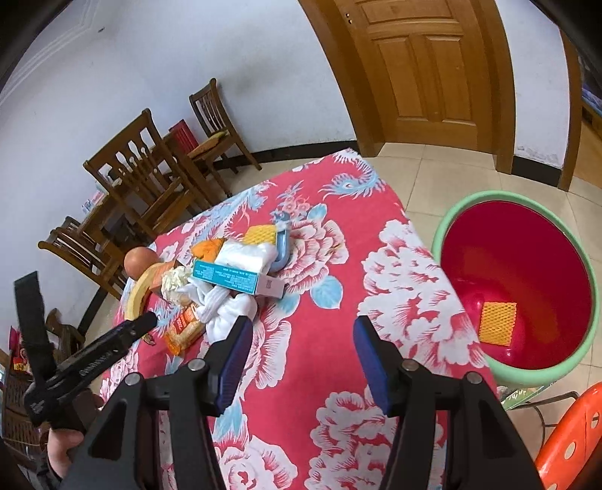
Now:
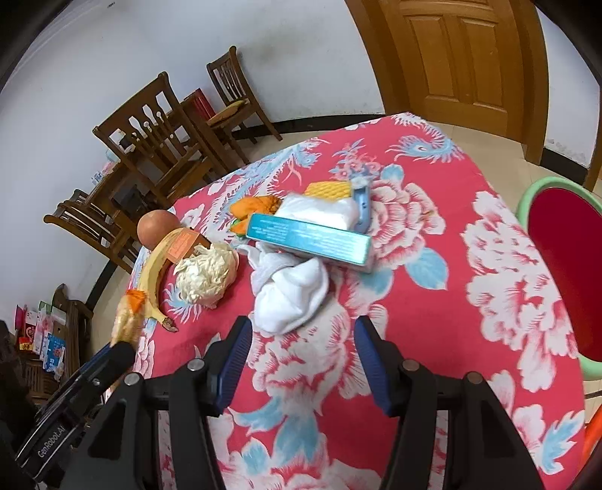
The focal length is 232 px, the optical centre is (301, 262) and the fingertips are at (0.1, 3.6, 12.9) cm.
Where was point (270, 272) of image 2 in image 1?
[213, 302]
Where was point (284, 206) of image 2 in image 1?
[222, 251]
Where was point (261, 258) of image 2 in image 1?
[209, 291]
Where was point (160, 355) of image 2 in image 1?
[142, 364]
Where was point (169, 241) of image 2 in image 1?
[150, 273]
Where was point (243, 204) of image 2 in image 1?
[200, 246]
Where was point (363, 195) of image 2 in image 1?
[284, 236]
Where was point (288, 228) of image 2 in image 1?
[214, 271]
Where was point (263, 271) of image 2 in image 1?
[209, 301]
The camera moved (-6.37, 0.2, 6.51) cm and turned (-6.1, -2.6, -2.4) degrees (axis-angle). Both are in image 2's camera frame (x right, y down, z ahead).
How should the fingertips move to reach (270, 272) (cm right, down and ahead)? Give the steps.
Match in image 1: (213, 302)
Lens distortion: too large to triangulate
Depth by eye ≈ 16.5 cm
Right of the camera = (x − centre x) × depth ÷ focal length = (270 − 301) × 16.5 ÷ 232 = -2.2 cm
Down from the camera = (y − centre y) × depth ÷ focal length = (272 − 262) × 16.5 ÷ 232 = 0.7 cm
From the fingertips = (right, down, depth) − fingertips = (-2.2, 0.7, 16.5) − (0.1, 3.6, 12.9) = (-2.3, -2.9, 3.6) cm
Between the fingers? no
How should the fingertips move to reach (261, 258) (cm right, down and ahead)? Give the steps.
Match in image 1: (209, 291)
Lens distortion: too large to triangulate
Depth by eye ≈ 17.4 cm
Right of the camera = (x − centre x) × depth ÷ focal length = (261 − 301) × 17.4 ÷ 232 = -3.0 cm
Down from the camera = (y − centre y) × depth ÷ focal length = (258 − 262) × 17.4 ÷ 232 = -0.3 cm
From the fingertips = (right, down, depth) − fingertips = (-3.0, -0.3, 17.4) − (0.1, 3.6, 12.9) = (-3.1, -3.9, 4.5) cm
Between the fingers? no
